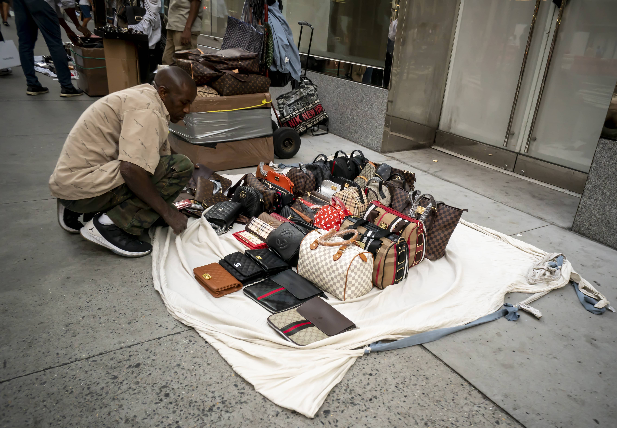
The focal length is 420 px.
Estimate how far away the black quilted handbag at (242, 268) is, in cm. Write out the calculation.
Edge pixels: (227, 255), (257, 280)
True span ≈ 24.7 cm
Span in pixels = √((257 - 227)² + (280 - 255)²) = 39 px
Depth = focal length × true span / span in pixels = 420 × 24.7 / 39 = 266.0 cm
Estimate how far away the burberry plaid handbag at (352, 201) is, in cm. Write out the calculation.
Edge pixels: (340, 186), (365, 210)
True span ≈ 27.3 cm
Span in pixels = √((365 - 340)² + (210 - 186)²) = 35 px
Depth = focal length × true span / span in pixels = 420 × 27.3 / 35 = 327.6 cm
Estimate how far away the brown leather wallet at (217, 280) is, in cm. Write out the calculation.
Edge pixels: (193, 269), (242, 287)
True span ≈ 30.8 cm
Span in pixels = √((242 - 193)² + (287 - 269)²) = 52 px
Depth = focal length × true span / span in pixels = 420 × 30.8 / 52 = 248.8 cm
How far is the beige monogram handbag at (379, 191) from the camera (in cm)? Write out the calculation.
Edge pixels: (372, 177), (389, 205)
True span ≈ 26.2 cm
Span in pixels = √((389 - 372)² + (205 - 177)²) = 33 px
Depth = focal length × true span / span in pixels = 420 × 26.2 / 33 = 333.5 cm
